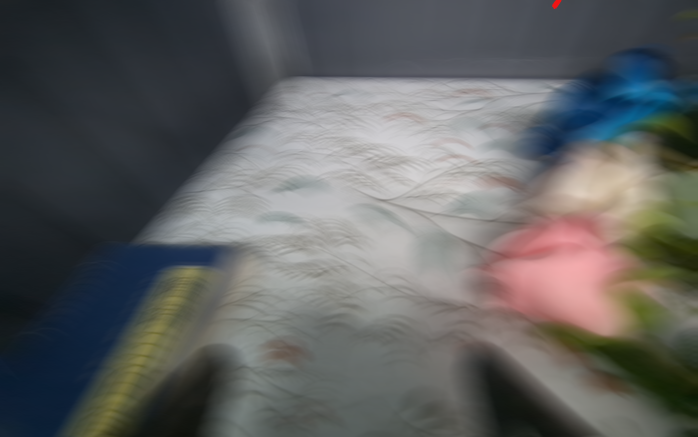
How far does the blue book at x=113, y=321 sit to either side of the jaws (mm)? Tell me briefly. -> Just about 147 millimeters to the left.
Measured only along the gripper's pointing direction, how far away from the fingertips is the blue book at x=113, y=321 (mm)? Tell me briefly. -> Estimated 51 millimeters.
